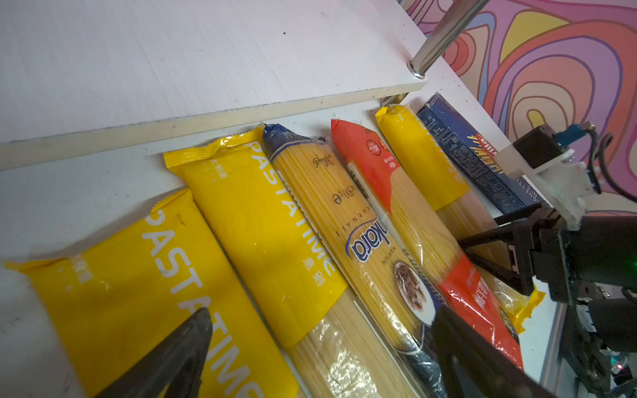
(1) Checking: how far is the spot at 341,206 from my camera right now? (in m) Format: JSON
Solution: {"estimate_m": 0.196}
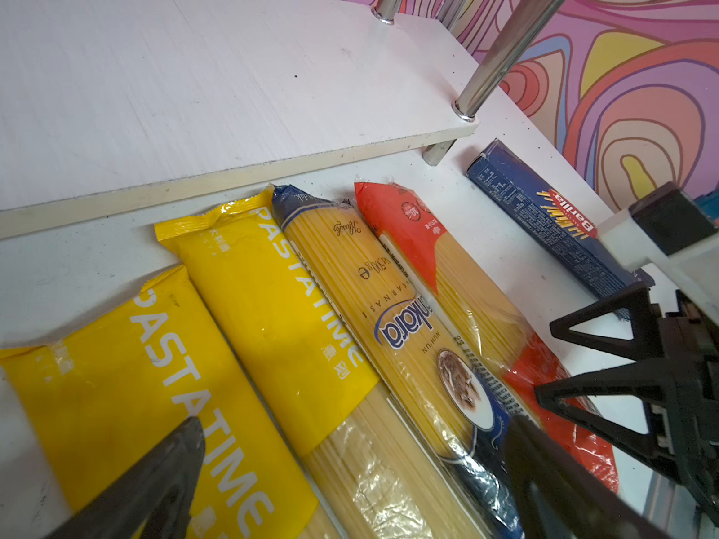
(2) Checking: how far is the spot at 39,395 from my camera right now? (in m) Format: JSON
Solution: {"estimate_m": 0.133}
